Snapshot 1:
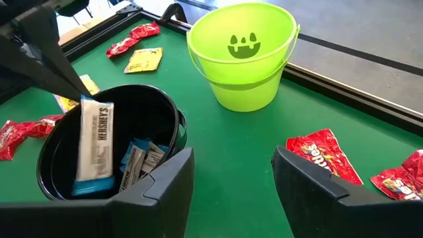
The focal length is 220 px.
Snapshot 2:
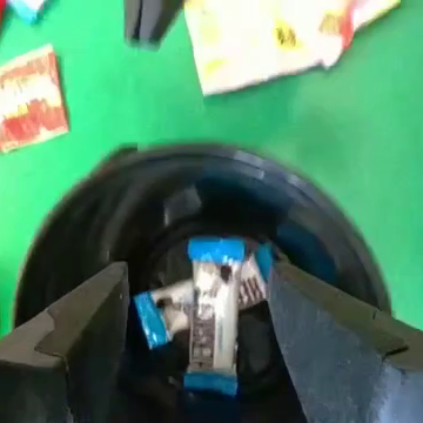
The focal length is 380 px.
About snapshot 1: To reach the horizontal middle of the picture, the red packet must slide left.
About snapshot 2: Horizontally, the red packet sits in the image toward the left.
